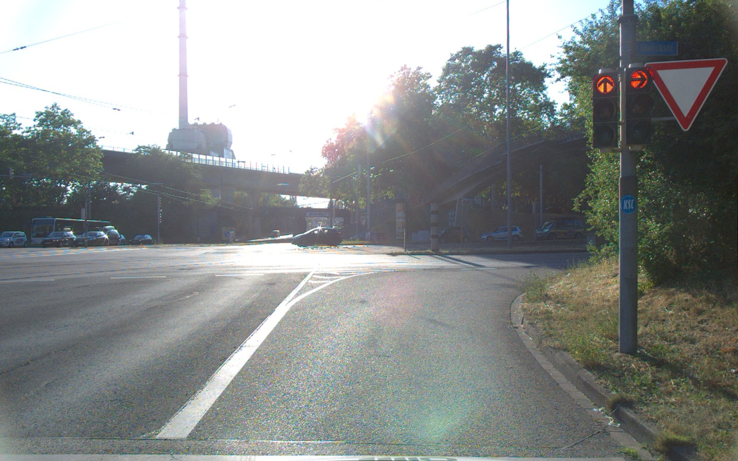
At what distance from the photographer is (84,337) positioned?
8501 mm

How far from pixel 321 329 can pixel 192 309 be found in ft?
10.6

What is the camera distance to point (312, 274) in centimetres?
1923

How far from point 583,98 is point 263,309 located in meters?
7.19

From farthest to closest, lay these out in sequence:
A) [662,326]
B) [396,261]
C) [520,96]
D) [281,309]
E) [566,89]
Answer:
1. [520,96]
2. [396,261]
3. [566,89]
4. [281,309]
5. [662,326]

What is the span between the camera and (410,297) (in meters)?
13.3

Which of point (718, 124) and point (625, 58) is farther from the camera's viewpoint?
point (718, 124)

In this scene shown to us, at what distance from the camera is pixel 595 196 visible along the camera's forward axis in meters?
13.1

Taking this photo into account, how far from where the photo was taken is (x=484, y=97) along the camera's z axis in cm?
7281

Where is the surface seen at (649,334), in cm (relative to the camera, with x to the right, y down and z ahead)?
(347, 130, 785)

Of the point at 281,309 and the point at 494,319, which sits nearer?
the point at 494,319

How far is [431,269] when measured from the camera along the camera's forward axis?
21801 millimetres

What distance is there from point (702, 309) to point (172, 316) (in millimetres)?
8142

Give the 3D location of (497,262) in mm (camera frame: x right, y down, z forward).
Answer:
(5075, 1409, 25741)

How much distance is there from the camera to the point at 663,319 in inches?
334

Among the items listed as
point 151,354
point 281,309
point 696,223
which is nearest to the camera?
point 151,354

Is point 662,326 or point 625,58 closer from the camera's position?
point 625,58

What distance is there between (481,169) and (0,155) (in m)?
53.1

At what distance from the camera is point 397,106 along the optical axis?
257 feet

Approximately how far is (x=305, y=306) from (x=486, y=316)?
336 cm

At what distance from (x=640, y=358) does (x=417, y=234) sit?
67148mm

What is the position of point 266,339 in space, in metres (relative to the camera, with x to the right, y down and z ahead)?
(-1.46, 1.45, 8.35)

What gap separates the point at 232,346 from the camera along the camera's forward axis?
7.95 metres
